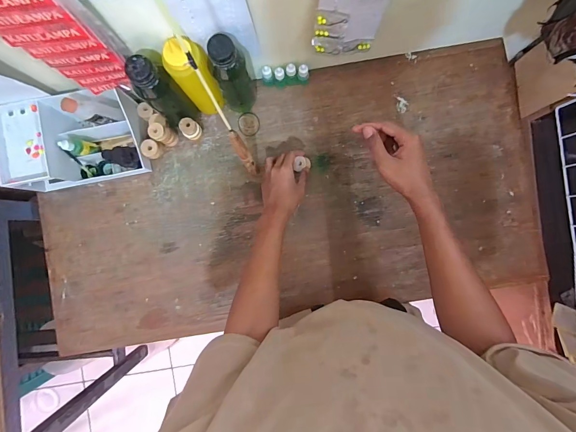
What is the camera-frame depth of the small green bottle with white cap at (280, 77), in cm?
63.0
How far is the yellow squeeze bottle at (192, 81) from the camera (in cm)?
55.5
